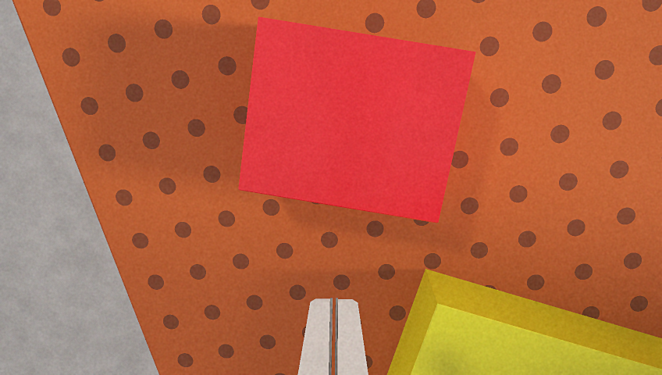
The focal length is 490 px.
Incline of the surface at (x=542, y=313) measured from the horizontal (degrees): 90°
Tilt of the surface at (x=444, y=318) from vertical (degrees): 90°
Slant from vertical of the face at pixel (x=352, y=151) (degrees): 90°
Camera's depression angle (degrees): 76°
